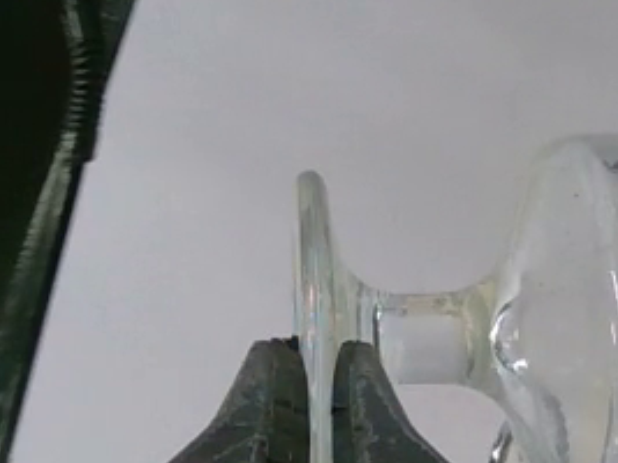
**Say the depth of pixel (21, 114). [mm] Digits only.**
167

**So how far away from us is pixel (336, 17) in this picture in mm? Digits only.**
517

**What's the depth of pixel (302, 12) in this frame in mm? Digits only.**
515

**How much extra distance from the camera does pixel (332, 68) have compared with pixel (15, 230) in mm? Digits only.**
358

